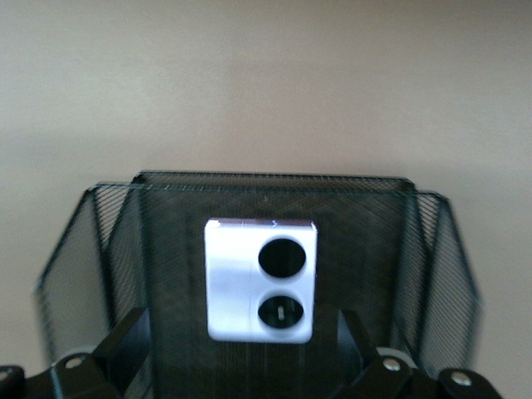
**Question:** lateral delta fingertips to the phone
In millimeters, please.
**Answer:** 6 to the right

**Question:** How far forward until the jaws are level with the phone (millimeters)? Just the number.
**Answer:** 55

